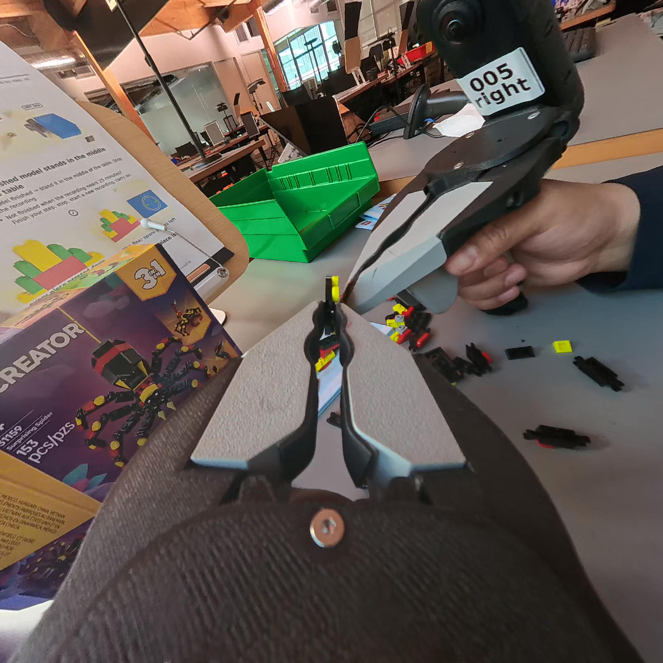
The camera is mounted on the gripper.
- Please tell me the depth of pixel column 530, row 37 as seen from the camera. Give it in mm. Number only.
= 135
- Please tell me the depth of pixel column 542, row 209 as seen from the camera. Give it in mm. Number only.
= 161
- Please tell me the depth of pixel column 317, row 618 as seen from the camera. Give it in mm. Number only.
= 40
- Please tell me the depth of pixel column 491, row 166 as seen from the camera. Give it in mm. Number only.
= 151
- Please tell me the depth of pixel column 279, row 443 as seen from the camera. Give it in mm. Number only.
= 68
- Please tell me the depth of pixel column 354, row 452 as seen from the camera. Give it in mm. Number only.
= 73
